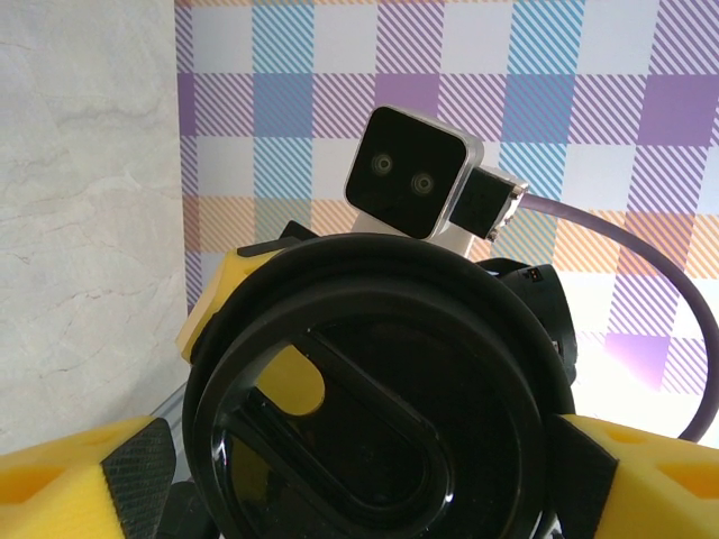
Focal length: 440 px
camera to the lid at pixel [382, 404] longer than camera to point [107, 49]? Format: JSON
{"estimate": false}
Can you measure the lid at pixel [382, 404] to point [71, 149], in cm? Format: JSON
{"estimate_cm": 42.1}
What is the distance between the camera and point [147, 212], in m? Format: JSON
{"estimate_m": 0.517}
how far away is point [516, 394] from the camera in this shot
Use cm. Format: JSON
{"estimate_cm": 8.4}
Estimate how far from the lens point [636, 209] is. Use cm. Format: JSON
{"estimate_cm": 59.8}
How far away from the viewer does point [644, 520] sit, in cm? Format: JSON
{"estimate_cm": 6.2}
